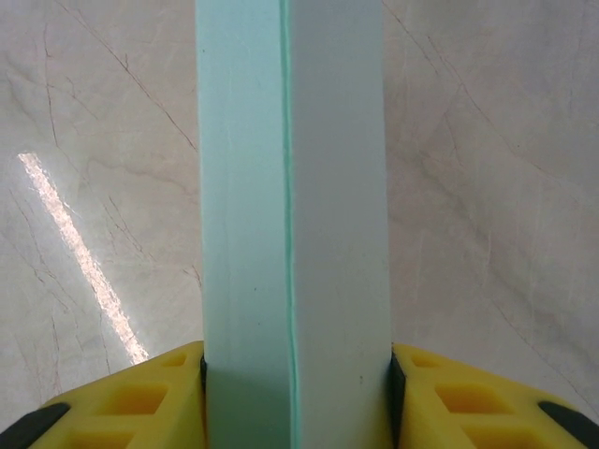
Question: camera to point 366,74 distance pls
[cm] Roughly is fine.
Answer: Somewhere near 8 cm.

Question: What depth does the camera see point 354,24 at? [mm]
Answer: Somewhere near 77 mm.

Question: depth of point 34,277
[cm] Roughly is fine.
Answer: Close to 18 cm.

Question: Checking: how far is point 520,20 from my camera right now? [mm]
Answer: Looks like 184 mm.

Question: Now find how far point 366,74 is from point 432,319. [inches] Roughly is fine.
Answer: They're about 6 in apart.

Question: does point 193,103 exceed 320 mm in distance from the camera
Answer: No

